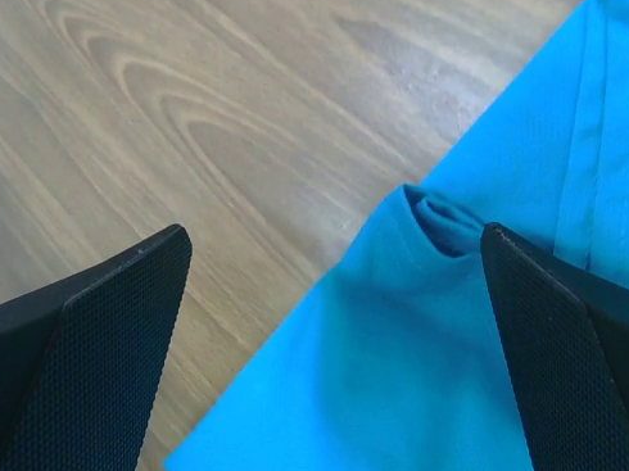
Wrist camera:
Operator: Exercise: find the lateral displacement from the fingertips to the cloth near x=615, y=155. Give it in centimetres. Roughly is fine.
Robot: right 8 cm
